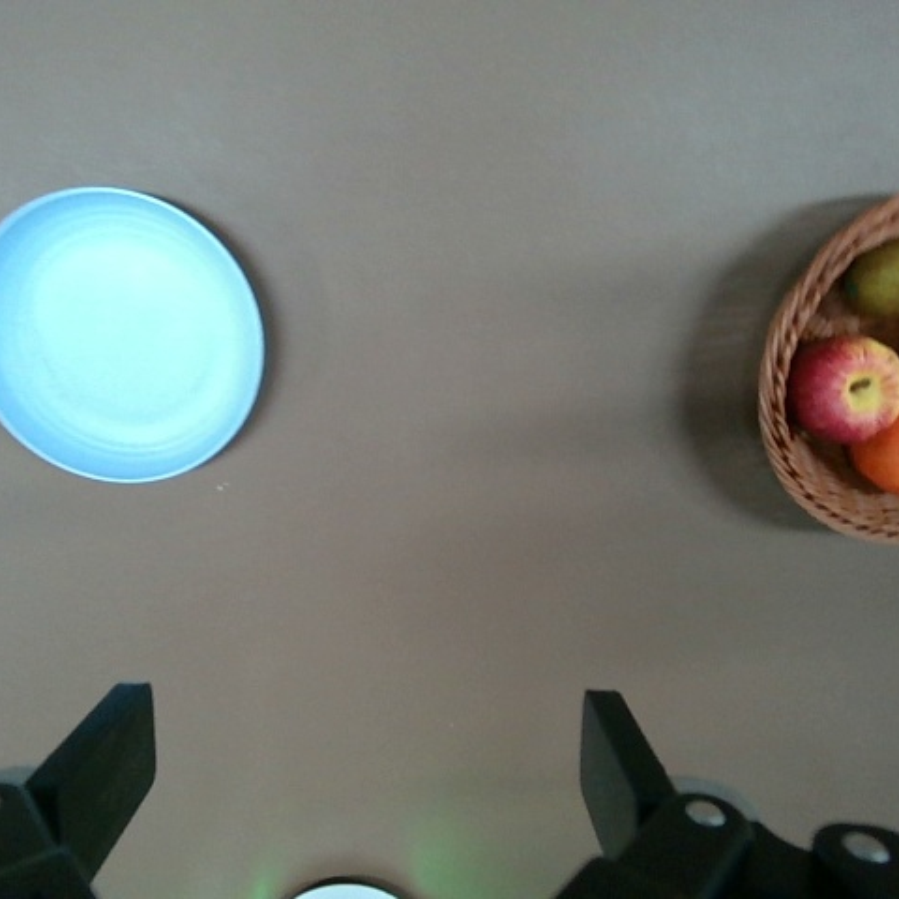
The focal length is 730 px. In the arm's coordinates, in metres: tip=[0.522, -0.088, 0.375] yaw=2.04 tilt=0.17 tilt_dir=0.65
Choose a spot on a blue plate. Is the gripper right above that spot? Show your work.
Blue plate: pixel (113, 332)
Going straight down, the gripper lands at: (382, 411)
Error right in the picture ≈ -0.185 m
Error up in the picture ≈ 0.062 m
Picture right, in the arm's axes = (cos(yaw), sin(yaw)) = (cos(2.04), sin(2.04)) = (-0.452, 0.892)
Picture up, in the arm's axes = (-sin(yaw), cos(yaw)) = (-0.892, -0.452)
Move = error right × picture right + error up × picture up = -0.185 × (-0.452, 0.892) + 0.062 × (-0.892, -0.452) = (0.028, -0.193) m
Target = tip + move = (0.522, -0.088) + (0.028, -0.193) = (0.550, -0.281) m
Length of the move = √(0.028² + (-0.193)²) = 0.195 m
Lined up (within 0.02 m)? 0.195 ≥ 0.02, so no
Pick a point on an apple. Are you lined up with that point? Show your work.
Apple: pixel (849, 390)
Going straight down, the gripper lands at: (382, 411)
Error right in the picture ≈ 0.303 m
Error up in the picture ≈ 0.019 m
Picture right, in the arm's axes = (cos(yaw), sin(yaw)) = (cos(2.04), sin(2.04)) = (-0.452, 0.892)
Picture up, in the arm's axes = (-sin(yaw), cos(yaw)) = (-0.892, -0.452)
Move = error right × picture right + error up × picture up = 0.303 × (-0.452, 0.892) + 0.019 × (-0.892, -0.452) = (-0.154, 0.262) m
Target = tip + move = (0.522, -0.088) + (-0.154, 0.262) = (0.368, 0.174) m
Length of the move = √((-0.154)² + 0.262²) = 0.304 m
Lined up (within 0.02 m)? 0.304 ≥ 0.02, so no
